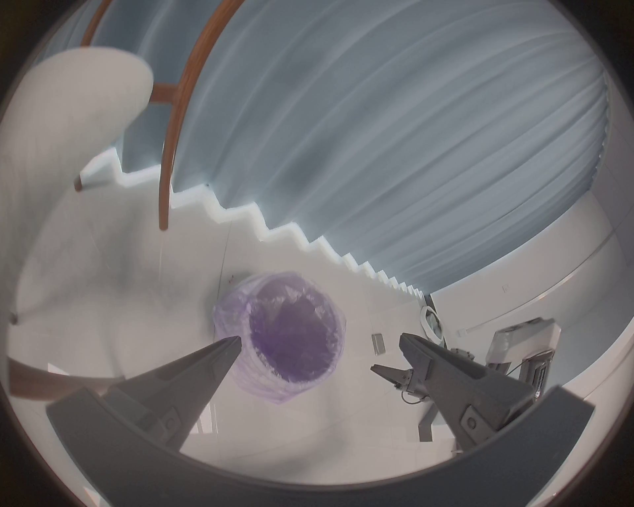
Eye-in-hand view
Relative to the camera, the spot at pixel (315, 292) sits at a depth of 44 centimeters.
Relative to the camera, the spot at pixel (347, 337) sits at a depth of 72 centimeters.
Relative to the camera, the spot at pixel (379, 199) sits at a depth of 66 centimeters.
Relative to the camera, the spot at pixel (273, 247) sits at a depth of 70 centimeters.
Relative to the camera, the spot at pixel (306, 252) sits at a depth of 82 centimeters.
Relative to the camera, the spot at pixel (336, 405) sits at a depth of 53 centimeters.
